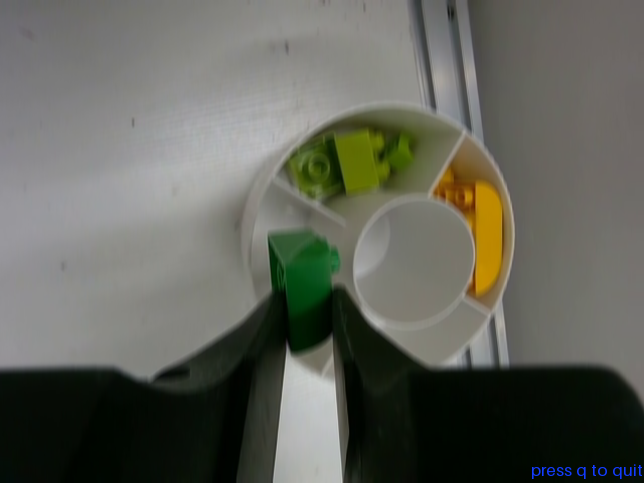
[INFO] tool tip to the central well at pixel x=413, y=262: 107 millimetres
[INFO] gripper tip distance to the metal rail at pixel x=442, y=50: 256 millimetres
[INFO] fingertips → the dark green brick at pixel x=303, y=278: 18 millimetres
